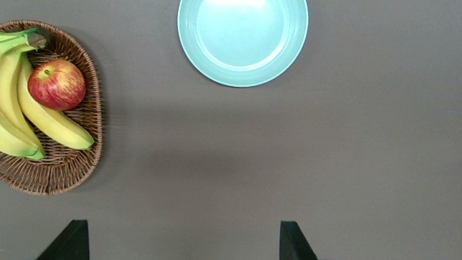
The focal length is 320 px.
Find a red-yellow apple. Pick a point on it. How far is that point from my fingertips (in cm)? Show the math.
Where the fingertips would meet: at (185, 228), depth ≈ 16.4 cm
Red-yellow apple: at (57, 84), depth ≈ 45.6 cm
Ahead = object depth - fingertip depth = 45.6 - 16.4 = 29.2 cm
Right of the fingertips ≈ -19.9 cm
Down from the fingertips ≈ -9.2 cm
Total distance = √(ahead² + right² + down²) = √(29.2² + (-19.9)² + (-9.2)²) = 36.5 cm
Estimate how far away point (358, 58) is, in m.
0.524
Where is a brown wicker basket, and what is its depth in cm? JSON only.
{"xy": [64, 168], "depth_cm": 54.3}
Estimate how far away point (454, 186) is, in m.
0.568
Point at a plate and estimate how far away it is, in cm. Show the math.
Location: (242, 17)
Edge pixels: (177, 20), (307, 20)
Span in pixels = 307 - 177 = 130 px
Real span ≈ 19.7 cm
Distance from the camera = focal length · real span / span in pixels = 320 · 19.7 / 130 = 48.5 cm
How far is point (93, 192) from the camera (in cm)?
56.4
